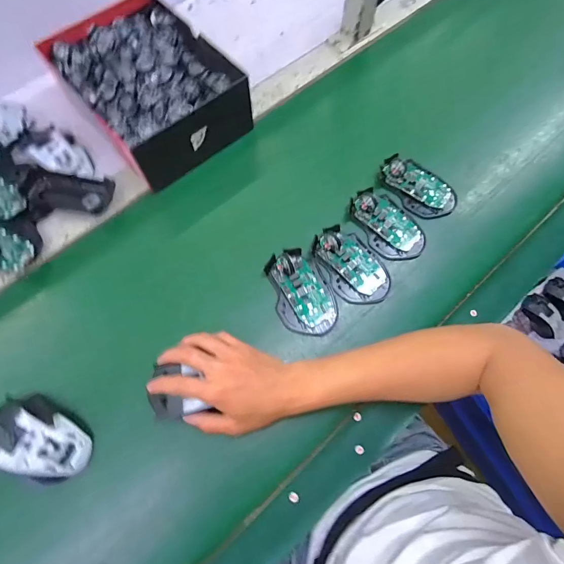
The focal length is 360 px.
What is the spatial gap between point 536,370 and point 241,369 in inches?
10.61

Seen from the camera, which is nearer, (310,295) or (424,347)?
(424,347)

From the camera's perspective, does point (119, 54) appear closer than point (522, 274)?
No

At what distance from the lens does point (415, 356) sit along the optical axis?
0.363 meters

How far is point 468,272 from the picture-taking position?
472 millimetres

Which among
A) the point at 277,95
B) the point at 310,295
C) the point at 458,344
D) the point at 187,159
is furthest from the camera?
the point at 277,95

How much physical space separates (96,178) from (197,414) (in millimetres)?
351

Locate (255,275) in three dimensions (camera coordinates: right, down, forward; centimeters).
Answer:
(-3.6, -0.8, 48.9)

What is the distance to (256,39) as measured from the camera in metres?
0.634

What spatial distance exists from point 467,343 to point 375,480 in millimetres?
249

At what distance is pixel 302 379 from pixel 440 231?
28.0 cm

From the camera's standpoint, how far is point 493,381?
319 millimetres

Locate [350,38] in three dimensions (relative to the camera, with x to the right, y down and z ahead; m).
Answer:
(0.117, -0.412, 0.612)

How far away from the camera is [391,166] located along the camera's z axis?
50.7cm

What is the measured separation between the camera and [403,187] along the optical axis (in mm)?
507

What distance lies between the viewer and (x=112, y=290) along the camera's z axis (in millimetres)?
458

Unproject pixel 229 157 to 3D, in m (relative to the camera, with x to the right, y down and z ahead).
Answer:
(-0.075, -0.178, 0.520)

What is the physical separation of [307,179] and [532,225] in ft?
1.054

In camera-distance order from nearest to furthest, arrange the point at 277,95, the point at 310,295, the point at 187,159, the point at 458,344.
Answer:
1. the point at 458,344
2. the point at 310,295
3. the point at 187,159
4. the point at 277,95

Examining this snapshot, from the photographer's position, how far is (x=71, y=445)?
1.255 feet

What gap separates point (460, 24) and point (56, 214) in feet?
2.452

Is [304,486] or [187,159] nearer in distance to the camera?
[304,486]

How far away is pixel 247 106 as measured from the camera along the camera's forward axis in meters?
0.516
